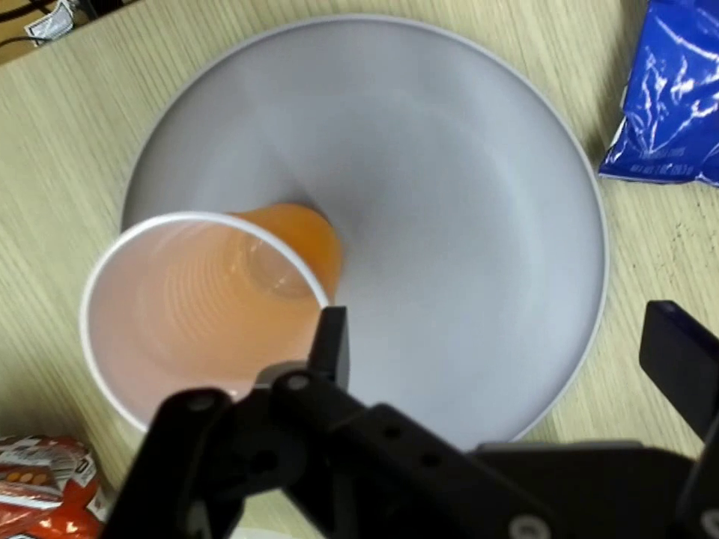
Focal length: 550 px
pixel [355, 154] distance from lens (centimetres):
29.6
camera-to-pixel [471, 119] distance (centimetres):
28.5
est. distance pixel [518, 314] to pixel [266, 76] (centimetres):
19.0
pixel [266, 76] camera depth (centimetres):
28.9
